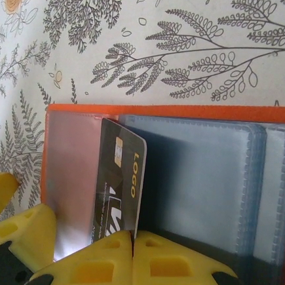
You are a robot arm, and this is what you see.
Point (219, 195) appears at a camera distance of 77 mm.
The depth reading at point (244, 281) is 73 mm.
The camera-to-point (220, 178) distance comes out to 77 mm.
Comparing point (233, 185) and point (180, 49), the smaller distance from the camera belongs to point (233, 185).
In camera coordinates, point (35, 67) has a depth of 185 mm.
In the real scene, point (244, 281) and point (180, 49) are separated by 83 mm, point to point.
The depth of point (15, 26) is 211 mm.
